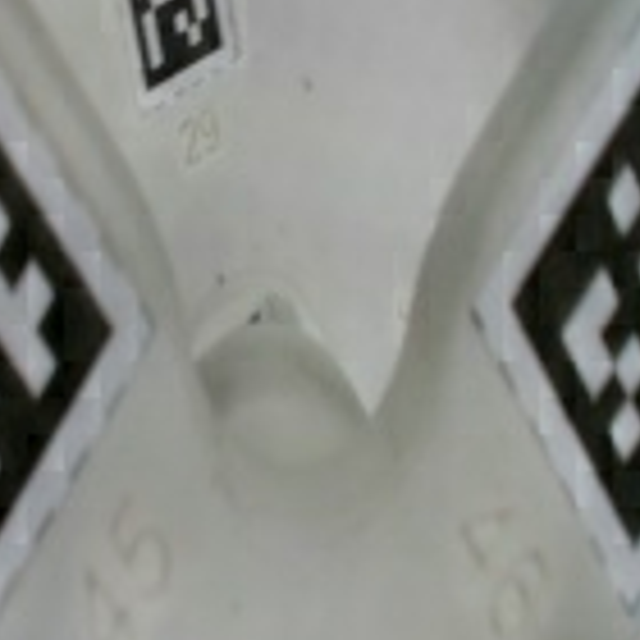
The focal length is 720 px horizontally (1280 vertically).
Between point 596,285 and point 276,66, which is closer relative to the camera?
point 596,285

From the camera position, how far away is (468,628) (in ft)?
0.211

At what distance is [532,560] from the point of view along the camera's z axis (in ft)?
0.209

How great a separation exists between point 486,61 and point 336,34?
0.126ft

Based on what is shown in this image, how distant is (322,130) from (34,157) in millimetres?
134

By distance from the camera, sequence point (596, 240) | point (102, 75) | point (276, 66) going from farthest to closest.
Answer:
point (276, 66) > point (102, 75) > point (596, 240)

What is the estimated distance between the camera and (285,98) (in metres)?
0.179

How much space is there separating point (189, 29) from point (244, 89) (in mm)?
16

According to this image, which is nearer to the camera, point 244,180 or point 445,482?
point 445,482

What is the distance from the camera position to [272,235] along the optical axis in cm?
17.4

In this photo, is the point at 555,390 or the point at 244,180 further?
the point at 244,180

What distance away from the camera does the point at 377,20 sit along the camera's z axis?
183mm

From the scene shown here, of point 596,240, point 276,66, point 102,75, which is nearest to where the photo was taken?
point 596,240

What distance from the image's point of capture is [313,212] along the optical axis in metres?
0.183

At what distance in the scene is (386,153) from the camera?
18.7cm

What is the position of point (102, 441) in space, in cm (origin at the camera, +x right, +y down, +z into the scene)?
(-1.8, 0.6, 5.7)

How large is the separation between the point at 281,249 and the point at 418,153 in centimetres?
3.9

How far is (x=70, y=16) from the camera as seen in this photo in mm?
158

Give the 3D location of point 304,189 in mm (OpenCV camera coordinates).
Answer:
(-4, -18, 181)

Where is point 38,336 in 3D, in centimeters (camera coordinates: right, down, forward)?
(-2.2, 0.1, 5.5)

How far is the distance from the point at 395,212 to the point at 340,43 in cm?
2.8

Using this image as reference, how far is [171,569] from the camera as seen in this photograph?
2.37 inches

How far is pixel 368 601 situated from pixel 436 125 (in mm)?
134
